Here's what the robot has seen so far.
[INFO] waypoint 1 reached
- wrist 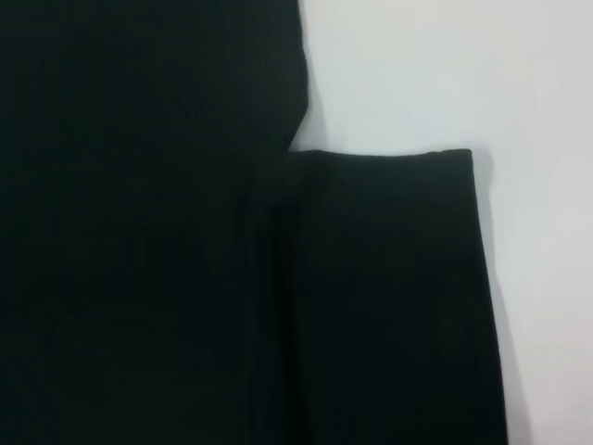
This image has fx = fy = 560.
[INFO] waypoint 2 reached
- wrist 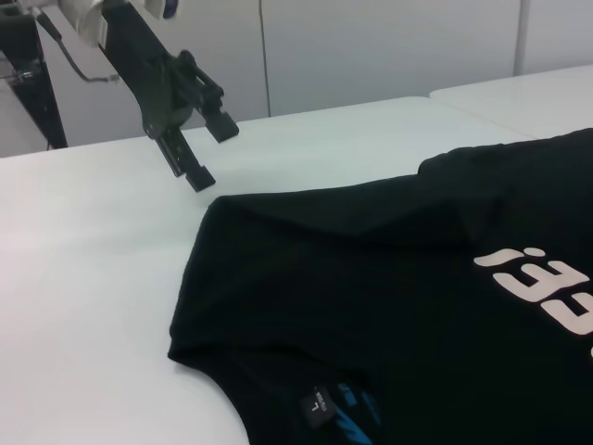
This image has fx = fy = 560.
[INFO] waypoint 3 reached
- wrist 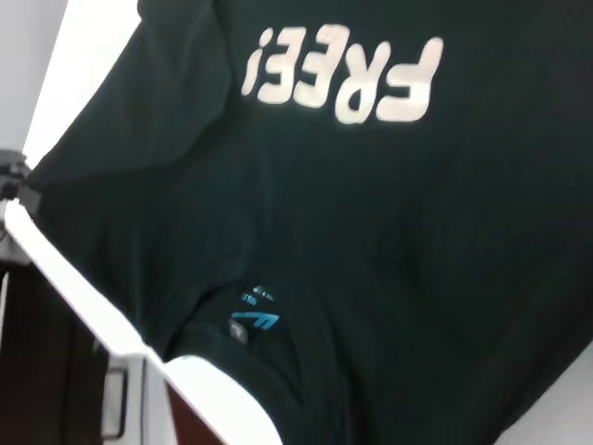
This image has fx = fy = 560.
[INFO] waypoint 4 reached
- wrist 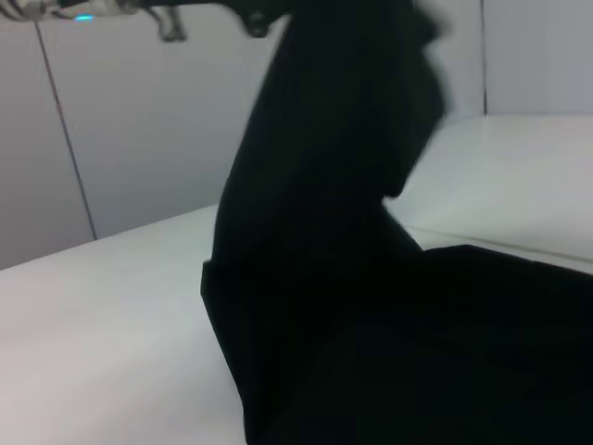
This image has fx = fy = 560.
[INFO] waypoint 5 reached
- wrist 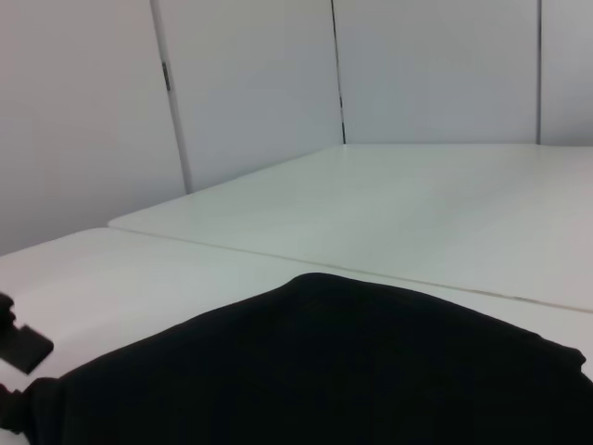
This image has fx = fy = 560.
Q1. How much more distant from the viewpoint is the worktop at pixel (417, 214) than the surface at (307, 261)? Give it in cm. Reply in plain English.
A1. The range offset of the worktop at pixel (417, 214) beyond the surface at (307, 261) is 10.7 cm.

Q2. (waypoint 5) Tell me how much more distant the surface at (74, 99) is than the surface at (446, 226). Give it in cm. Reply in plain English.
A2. The camera's distance to the surface at (74, 99) is greater than its distance to the surface at (446, 226) by 19.7 cm.

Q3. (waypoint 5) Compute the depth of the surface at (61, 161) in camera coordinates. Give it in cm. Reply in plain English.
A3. The photo places the surface at (61, 161) at a depth of 81.1 cm.

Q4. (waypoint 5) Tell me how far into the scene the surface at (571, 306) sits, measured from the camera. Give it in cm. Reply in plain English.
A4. In camera coordinates, the surface at (571, 306) has a depth of 39.5 cm.

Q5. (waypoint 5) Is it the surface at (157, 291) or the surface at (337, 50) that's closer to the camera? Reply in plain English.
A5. Between the surface at (157, 291) and the surface at (337, 50), the one closer to the camera is the surface at (157, 291).

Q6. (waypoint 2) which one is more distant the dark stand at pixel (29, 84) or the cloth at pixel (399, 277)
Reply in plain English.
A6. Measured from the camera, the farther of the dark stand at pixel (29, 84) and the cloth at pixel (399, 277) is the dark stand.

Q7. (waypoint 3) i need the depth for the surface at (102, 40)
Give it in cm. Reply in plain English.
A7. By my estimate, the surface at (102, 40) is 63.9 cm from the camera.

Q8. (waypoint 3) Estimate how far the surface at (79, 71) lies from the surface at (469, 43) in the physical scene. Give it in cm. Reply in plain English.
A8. The real-world distance between the surface at (469, 43) and the surface at (79, 71) is approximately 52.6 cm.

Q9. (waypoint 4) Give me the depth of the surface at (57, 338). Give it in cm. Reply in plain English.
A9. The estimated depth of the surface at (57, 338) from the camera is 45.9 cm.

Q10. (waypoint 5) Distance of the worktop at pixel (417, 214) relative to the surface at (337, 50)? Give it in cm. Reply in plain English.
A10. The worktop at pixel (417, 214) lies at a distance from the surface at (337, 50) of about 60.0 cm.

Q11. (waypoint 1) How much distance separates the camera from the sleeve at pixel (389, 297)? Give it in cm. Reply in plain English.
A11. In camera coordinates, the sleeve at pixel (389, 297) has a depth of 21.3 cm.

